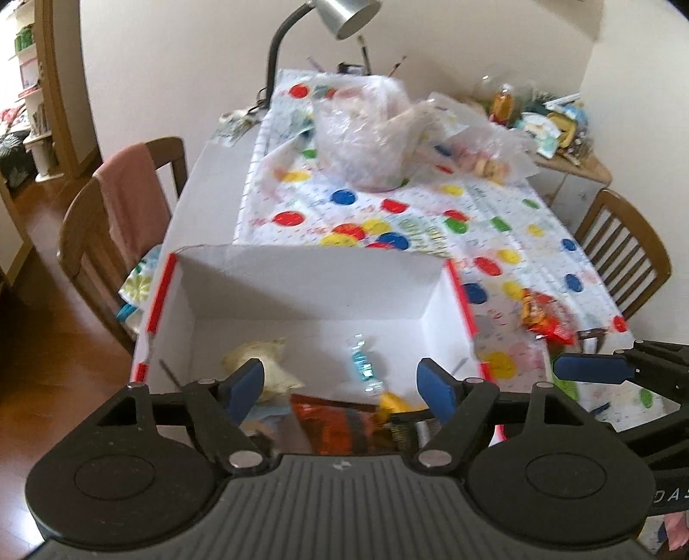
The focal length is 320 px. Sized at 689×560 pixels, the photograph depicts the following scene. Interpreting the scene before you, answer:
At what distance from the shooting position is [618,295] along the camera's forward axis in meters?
0.874

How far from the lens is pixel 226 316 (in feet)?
1.161

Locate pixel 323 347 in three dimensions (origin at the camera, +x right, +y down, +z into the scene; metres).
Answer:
(-0.020, 0.067, 0.351)

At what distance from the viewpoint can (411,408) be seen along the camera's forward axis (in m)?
0.289

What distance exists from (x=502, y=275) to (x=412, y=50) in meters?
0.782

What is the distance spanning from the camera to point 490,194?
2.078ft

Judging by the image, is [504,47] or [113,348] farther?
[113,348]

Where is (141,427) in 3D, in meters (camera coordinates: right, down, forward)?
(-0.050, 0.035, 0.064)

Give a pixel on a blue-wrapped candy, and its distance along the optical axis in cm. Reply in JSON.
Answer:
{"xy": [360, 367], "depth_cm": 33.2}

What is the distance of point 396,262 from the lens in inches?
12.46

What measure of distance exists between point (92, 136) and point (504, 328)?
3.120 meters

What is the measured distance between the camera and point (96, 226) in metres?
0.503

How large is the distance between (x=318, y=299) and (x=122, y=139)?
0.986 meters

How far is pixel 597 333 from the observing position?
0.360 meters

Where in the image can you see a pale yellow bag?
(266, 360)

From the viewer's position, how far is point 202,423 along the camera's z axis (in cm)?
7.2

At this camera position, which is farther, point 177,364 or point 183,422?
point 177,364

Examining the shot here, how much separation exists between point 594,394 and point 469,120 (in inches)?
21.68

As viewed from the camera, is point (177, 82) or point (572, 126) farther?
point (572, 126)

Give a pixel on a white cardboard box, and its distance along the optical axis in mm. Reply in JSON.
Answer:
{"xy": [302, 284], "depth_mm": 329}
